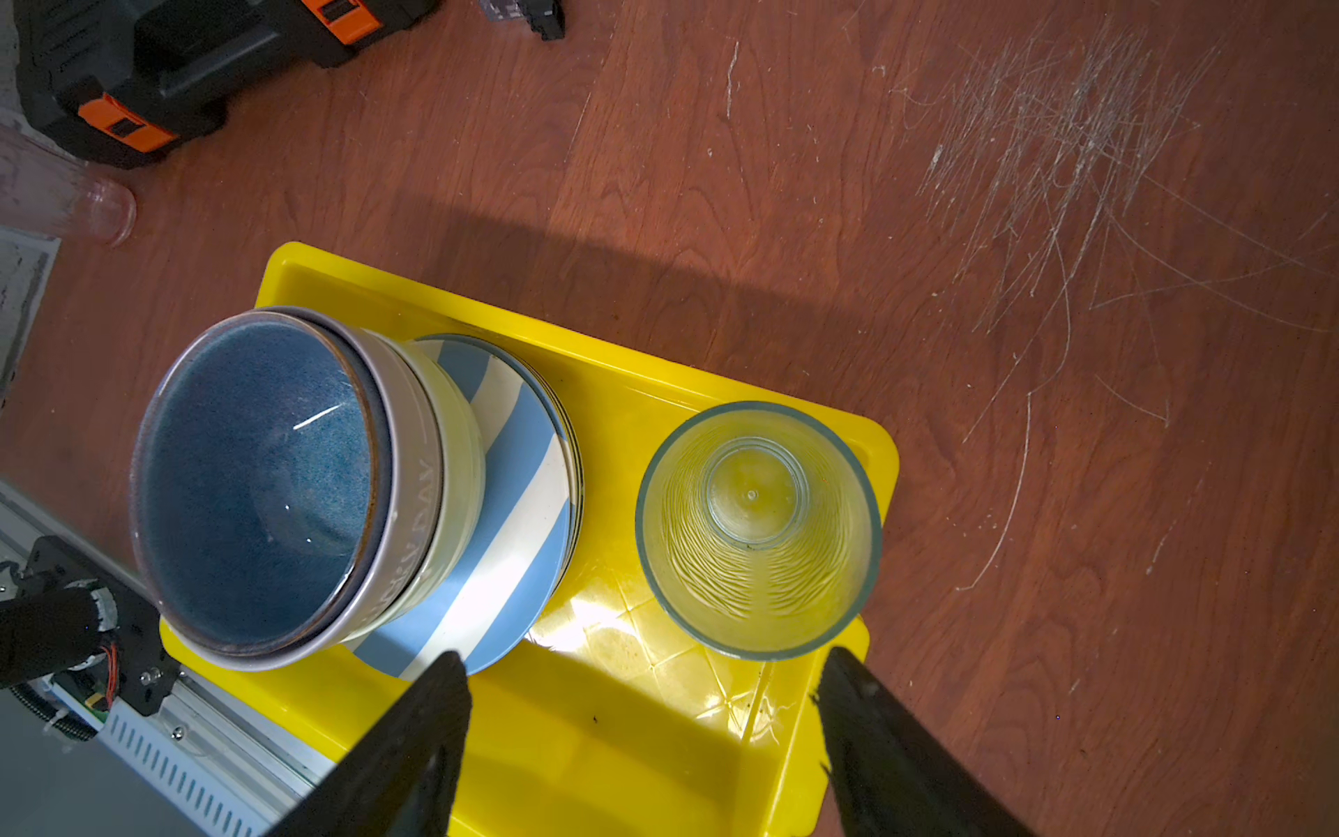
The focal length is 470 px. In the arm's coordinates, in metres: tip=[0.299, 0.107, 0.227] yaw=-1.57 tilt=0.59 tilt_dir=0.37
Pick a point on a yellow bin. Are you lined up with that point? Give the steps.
Yellow bin: at (630, 734)
Spot straight below the gripper: (691, 566)
Gap right in the image ≈ -0.057 m
Gap up in the image ≈ -0.132 m
Image right, in the arm's axes = (cos(yaw), sin(yaw)) = (cos(-1.57), sin(-1.57)) = (0.001, -1.000)
Image up, in the arm's axes = (-sin(yaw), cos(yaw)) = (1.000, 0.001)
Move = gap right × image right + gap up × image up = -0.057 × (0.001, -1.000) + (-0.132) × (1.000, 0.001) = (-0.132, 0.057) m
Goal = tip + move = (0.299, 0.107) + (-0.132, 0.057) = (0.167, 0.164) m
Length of the move = √((-0.132)² + 0.057²) = 0.144 m
Lined up (within 0.02 m)? 0.144 ≥ 0.02, so no
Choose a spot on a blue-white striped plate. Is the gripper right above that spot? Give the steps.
Blue-white striped plate: at (485, 605)
Spot straight below the gripper: (691, 566)
Gap right in the image ≈ -0.139 m
Gap up in the image ≈ -0.049 m
Image right, in the arm's axes = (cos(yaw), sin(yaw)) = (cos(-1.57), sin(-1.57)) = (0.001, -1.000)
Image up, in the arm's axes = (-sin(yaw), cos(yaw)) = (1.000, 0.001)
Move = gap right × image right + gap up × image up = -0.139 × (0.001, -1.000) + (-0.049) × (1.000, 0.001) = (-0.049, 0.139) m
Goal = tip + move = (0.299, 0.107) + (-0.049, 0.139) = (0.250, 0.246) m
Length of the move = √((-0.049)² + 0.139²) = 0.147 m
Lined up (within 0.02 m)? 0.147 ≥ 0.02, so no
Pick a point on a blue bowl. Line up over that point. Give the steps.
Blue bowl: at (262, 448)
Spot straight below the gripper: (691, 566)
Gap right in the image ≈ -0.242 m
Gap up in the image ≈ 0.042 m
Image right, in the arm's axes = (cos(yaw), sin(yaw)) = (cos(-1.57), sin(-1.57)) = (0.001, -1.000)
Image up, in the arm's axes = (-sin(yaw), cos(yaw)) = (1.000, 0.001)
Move = gap right × image right + gap up × image up = -0.242 × (0.001, -1.000) + 0.042 × (1.000, 0.001) = (0.042, 0.242) m
Goal = tip + move = (0.299, 0.107) + (0.042, 0.242) = (0.341, 0.349) m
Length of the move = √(0.042² + 0.242²) = 0.246 m
Lined up before moving (within 0.02 m)? 0.246 ≥ 0.02, so no
